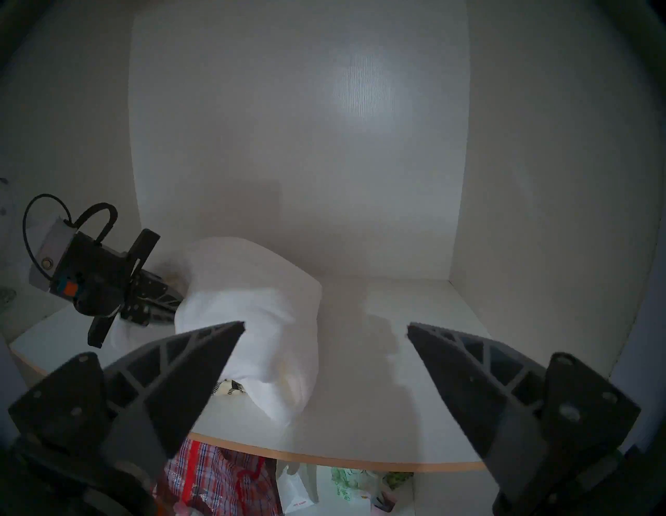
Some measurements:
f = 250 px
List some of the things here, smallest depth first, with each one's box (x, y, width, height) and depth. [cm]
- red plaid bag: [153, 439, 128, 77]; 68.7 cm
- green plastic package: [331, 467, 47, 35]; 78.1 cm

